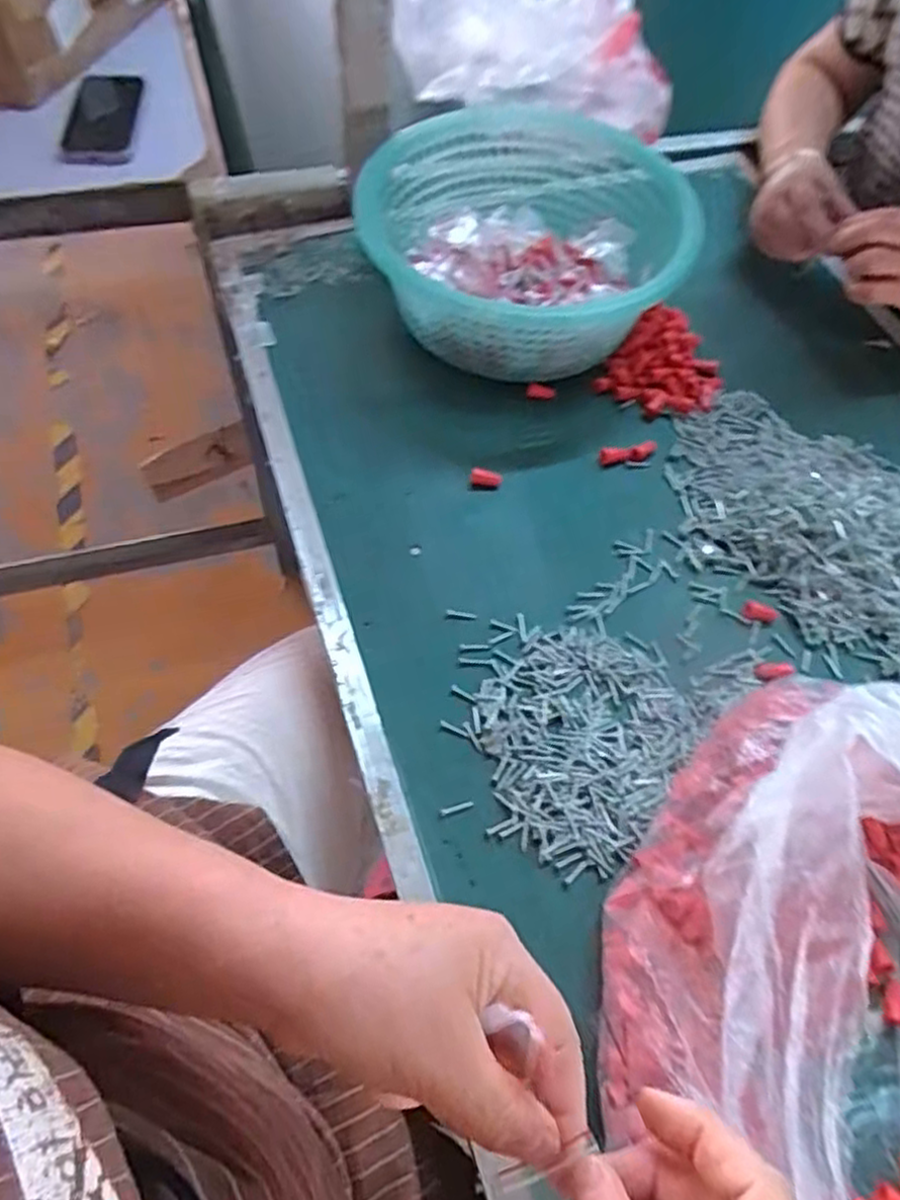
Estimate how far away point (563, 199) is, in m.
0.594
